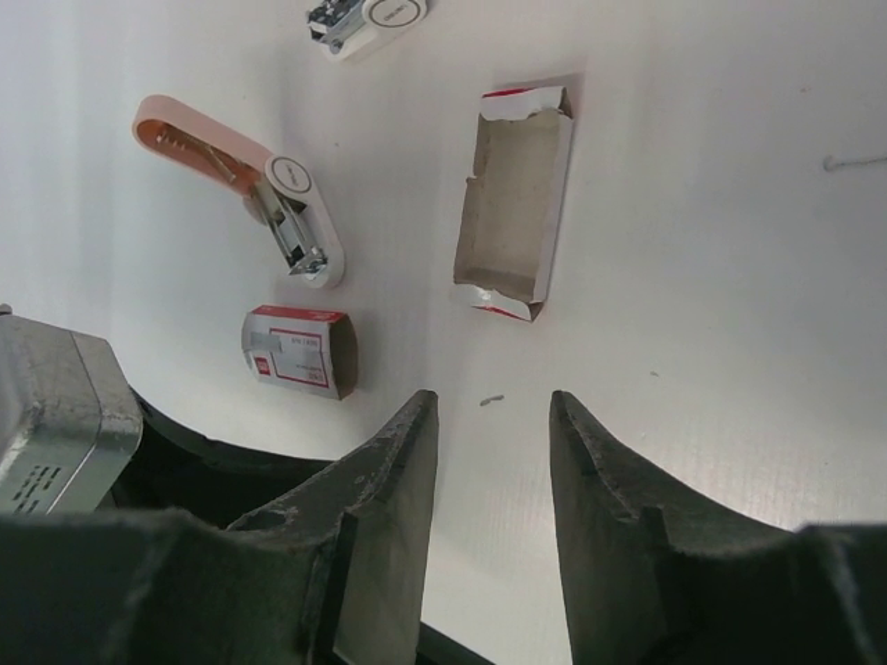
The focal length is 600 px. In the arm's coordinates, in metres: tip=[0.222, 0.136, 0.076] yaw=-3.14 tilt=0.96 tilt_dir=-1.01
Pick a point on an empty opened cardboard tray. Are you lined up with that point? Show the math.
Empty opened cardboard tray: at (516, 208)
Where the gripper would land if it went straight down: (620, 361)
Error right in the picture ≈ -0.043 m
Error up in the picture ≈ 0.054 m
Picture right, in the arm's axes = (cos(yaw), sin(yaw)) = (cos(-3.14), sin(-3.14)) = (-1.000, -0.002)
Picture up, in the arm's axes = (-sin(yaw), cos(yaw)) = (0.002, -1.000)
Move = error right * picture right + error up * picture up = -0.043 * (-1.000, -0.002) + 0.054 * (0.002, -1.000) = (0.043, -0.054) m
Goal = tip + move = (0.222, 0.136) + (0.043, -0.054) = (0.265, 0.082) m
Distance to move = sqrt(0.043^2 + (-0.054)^2) = 0.069 m
Lined up (within 0.02 m)? 0.069 >= 0.02, so no
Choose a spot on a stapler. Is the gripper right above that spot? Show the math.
Stapler: at (240, 187)
Where the gripper would land if it went straight down: (620, 361)
Error right in the picture ≈ -0.186 m
Error up in the picture ≈ 0.070 m
Picture right, in the arm's axes = (cos(yaw), sin(yaw)) = (cos(-3.14), sin(-3.14)) = (-1.000, -0.002)
Picture up, in the arm's axes = (-sin(yaw), cos(yaw)) = (0.002, -1.000)
Move = error right * picture right + error up * picture up = -0.186 * (-1.000, -0.002) + 0.070 * (0.002, -1.000) = (0.186, -0.070) m
Goal = tip + move = (0.222, 0.136) + (0.186, -0.070) = (0.408, 0.066) m
Distance to move = sqrt(0.186^2 + (-0.070)^2) = 0.199 m
Lined up (within 0.02 m)? 0.199 >= 0.02, so no
